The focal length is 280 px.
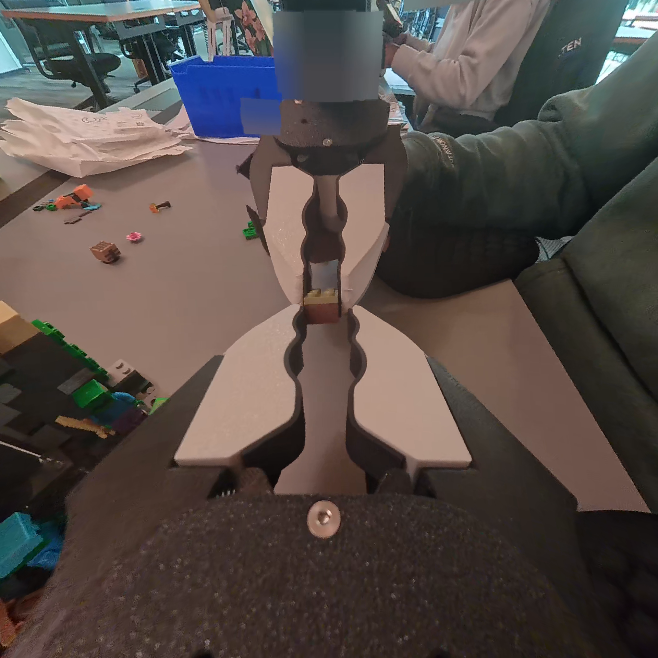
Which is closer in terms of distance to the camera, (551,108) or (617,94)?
(617,94)

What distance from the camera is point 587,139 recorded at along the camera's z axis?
0.834ft

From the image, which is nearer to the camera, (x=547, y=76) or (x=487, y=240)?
(x=487, y=240)

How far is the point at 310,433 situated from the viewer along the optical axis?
0.178 meters

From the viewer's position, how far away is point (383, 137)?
0.542ft

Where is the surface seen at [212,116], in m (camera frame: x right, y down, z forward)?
(-0.215, -0.393, 0.511)

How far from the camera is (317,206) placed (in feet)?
0.554

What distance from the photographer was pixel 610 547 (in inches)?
5.04

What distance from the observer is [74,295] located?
0.253 metres

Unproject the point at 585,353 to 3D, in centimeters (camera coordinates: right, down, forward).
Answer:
(19.1, 1.8, 20.6)

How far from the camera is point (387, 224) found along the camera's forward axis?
5.91 inches

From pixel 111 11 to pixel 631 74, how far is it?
360.6 cm

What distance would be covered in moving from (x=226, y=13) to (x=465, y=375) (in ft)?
3.509

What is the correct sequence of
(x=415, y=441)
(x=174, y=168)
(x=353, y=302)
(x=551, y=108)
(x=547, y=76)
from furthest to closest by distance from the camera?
(x=547, y=76)
(x=174, y=168)
(x=551, y=108)
(x=353, y=302)
(x=415, y=441)

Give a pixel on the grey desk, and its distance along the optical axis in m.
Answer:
[178,284], 0.264 m

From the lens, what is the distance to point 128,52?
10.299 feet

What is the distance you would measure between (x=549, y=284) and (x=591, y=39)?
97.6cm

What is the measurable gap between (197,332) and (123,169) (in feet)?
1.259
